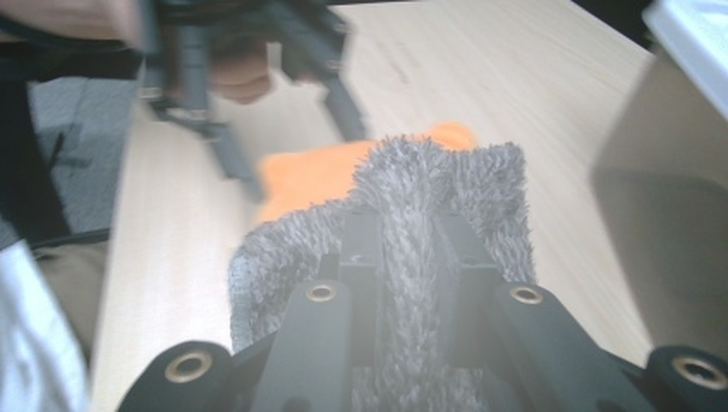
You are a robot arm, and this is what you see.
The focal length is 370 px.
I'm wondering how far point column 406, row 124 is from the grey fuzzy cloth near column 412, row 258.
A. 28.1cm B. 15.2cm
A
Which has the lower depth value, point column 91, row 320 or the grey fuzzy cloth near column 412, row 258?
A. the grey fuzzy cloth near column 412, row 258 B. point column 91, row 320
A
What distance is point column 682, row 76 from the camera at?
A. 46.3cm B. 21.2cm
B
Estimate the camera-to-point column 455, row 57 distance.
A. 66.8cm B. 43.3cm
B
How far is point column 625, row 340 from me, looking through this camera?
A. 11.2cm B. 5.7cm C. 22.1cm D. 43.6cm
C
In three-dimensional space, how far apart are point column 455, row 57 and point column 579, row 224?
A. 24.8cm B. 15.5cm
A
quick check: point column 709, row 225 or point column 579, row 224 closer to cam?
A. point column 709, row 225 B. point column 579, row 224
A
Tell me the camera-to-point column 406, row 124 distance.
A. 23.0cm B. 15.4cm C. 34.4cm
C
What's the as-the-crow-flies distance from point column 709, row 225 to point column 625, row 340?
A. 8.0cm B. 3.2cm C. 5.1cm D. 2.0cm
A
